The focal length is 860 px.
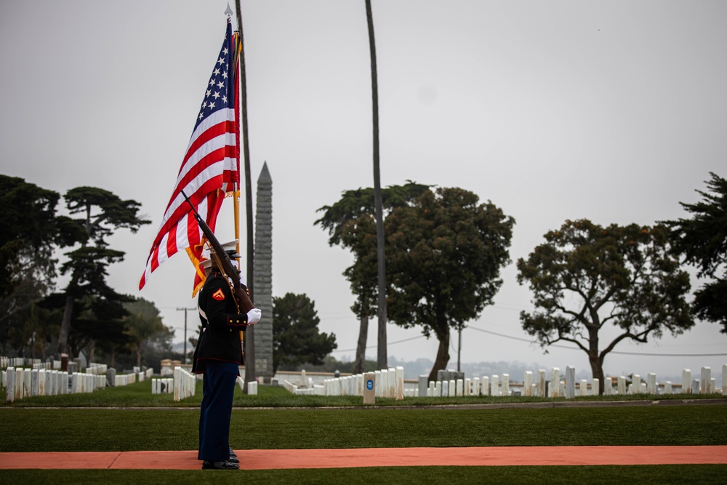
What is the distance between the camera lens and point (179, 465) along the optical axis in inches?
300

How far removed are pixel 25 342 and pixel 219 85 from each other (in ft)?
189

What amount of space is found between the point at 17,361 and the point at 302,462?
148 feet

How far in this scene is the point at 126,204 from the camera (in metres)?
61.9

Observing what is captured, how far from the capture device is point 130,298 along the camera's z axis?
58.4 meters

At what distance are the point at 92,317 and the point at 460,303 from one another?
114 ft

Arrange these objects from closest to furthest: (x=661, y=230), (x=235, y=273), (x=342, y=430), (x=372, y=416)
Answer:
(x=235, y=273) < (x=342, y=430) < (x=372, y=416) < (x=661, y=230)

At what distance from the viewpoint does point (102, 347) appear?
206 feet

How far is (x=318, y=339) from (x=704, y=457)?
6538 centimetres

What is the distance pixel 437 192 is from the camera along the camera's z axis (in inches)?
1956

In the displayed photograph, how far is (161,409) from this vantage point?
609 inches

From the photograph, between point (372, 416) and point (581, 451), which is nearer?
point (581, 451)

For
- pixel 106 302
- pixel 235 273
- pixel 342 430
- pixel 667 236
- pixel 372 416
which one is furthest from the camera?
pixel 106 302

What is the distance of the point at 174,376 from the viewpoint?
19.3 m

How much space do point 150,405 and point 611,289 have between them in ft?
97.4

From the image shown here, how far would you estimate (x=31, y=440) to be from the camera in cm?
945

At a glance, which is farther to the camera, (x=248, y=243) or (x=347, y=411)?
(x=248, y=243)

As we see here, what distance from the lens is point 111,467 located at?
733cm

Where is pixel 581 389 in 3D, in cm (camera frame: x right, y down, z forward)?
(620, 417, 2436)

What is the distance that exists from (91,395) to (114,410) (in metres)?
7.37

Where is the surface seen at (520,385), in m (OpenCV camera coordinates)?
(8.61, 7.87, 47.16)

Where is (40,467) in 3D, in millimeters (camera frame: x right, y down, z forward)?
(-2727, 1896, 7242)

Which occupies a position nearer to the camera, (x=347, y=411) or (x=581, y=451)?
(x=581, y=451)
